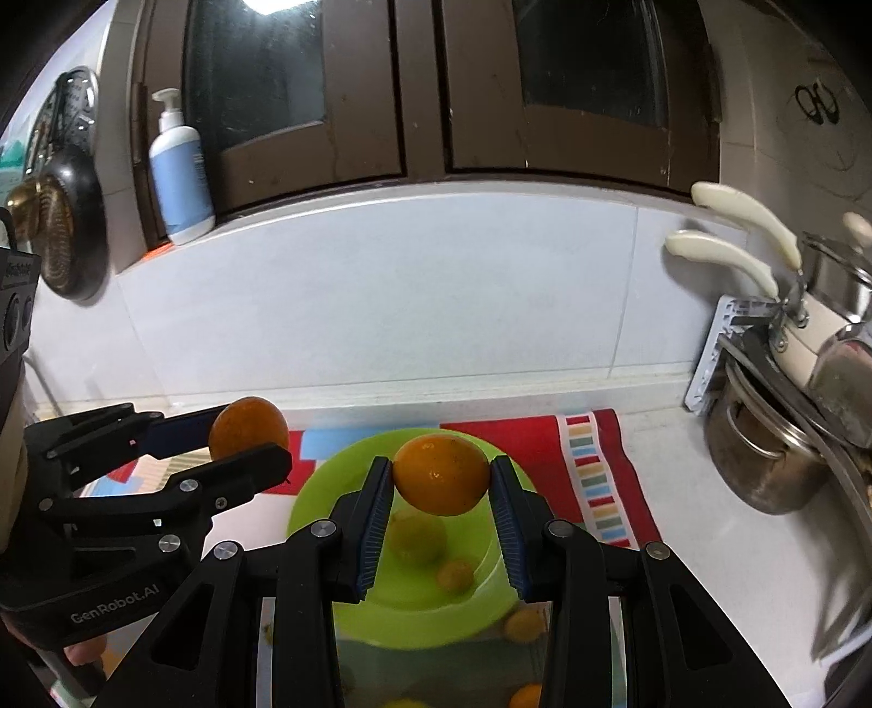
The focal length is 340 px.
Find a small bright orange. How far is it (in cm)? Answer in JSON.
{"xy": [440, 472], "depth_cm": 10.9}
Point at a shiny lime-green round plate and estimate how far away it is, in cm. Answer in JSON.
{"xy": [407, 610], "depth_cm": 20.2}
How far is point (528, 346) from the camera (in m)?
0.336
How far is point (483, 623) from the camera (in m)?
0.184
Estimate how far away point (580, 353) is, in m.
0.341
